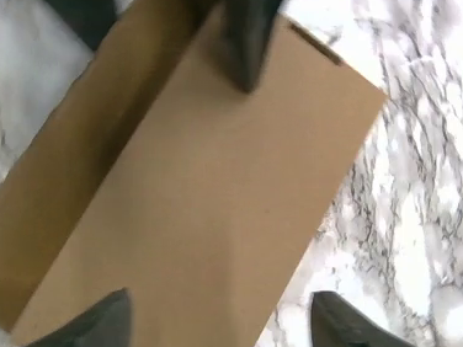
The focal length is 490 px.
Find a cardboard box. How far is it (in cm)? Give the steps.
Pixel: (203, 218)
Opposite edges: (50, 118), (294, 269)
Span in pixels = sqrt((294 - 50)^2 + (269 - 118)^2) = 287 px
Physical span: about 12.4 cm
Distance = focal length * physical span / span in pixels = 490 * 12.4 / 287 = 21.2 cm
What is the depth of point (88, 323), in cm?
11.3
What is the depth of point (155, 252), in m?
0.201
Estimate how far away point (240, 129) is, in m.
0.213
